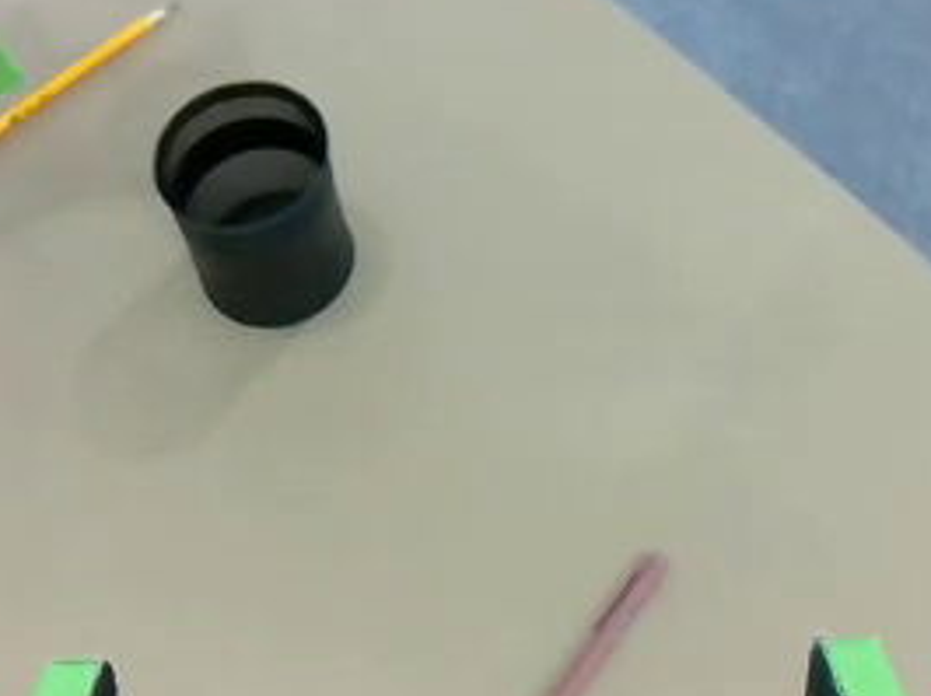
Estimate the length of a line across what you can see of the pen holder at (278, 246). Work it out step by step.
True span ≈ 12.2 cm
Edge pixels: (224, 85), (281, 327)
Apparent span = √((281 − 224)² + (327 − 85)²) = 249 px
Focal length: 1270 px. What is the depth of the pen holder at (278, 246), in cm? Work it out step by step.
Distance from the camera = focal length × true span / apparent span = 1270 × 12.2 / 249 = 62.2 cm
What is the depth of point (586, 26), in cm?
71.5
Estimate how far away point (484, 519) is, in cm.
58.7
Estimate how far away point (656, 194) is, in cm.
66.2
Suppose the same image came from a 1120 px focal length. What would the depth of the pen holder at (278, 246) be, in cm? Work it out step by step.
Distance from the camera = focal length × true span / apparent span = 1120 × 12.2 / 249 = 54.9 cm
